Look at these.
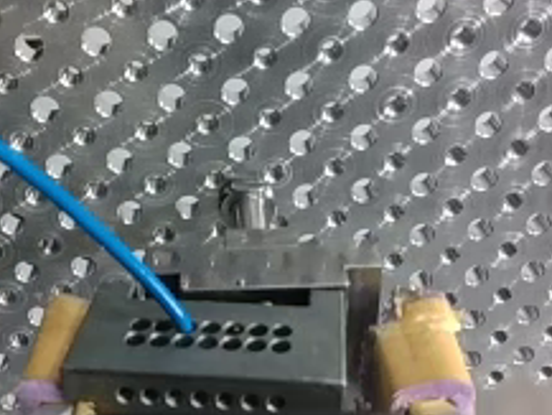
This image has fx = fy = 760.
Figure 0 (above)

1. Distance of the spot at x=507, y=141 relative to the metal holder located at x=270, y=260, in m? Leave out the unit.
0.15
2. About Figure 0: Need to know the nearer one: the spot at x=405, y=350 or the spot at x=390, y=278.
spot at x=405, y=350
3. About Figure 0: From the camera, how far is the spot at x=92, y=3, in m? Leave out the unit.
0.22
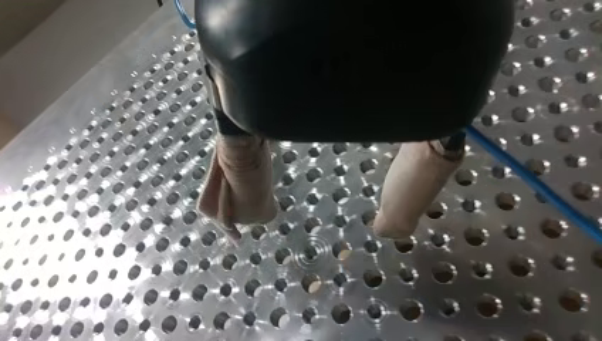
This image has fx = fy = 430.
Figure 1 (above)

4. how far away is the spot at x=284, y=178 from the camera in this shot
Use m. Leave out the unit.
0.23
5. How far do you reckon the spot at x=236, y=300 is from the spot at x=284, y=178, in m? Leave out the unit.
0.07
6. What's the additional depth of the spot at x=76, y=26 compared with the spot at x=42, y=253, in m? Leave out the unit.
1.68
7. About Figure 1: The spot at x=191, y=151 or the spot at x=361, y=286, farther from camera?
spot at x=191, y=151
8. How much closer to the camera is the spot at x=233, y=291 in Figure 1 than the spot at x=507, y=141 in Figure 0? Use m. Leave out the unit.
0.05
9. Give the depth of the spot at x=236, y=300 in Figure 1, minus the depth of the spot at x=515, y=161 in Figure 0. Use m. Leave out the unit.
-0.06
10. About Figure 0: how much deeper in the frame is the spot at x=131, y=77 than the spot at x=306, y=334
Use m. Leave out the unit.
0.12
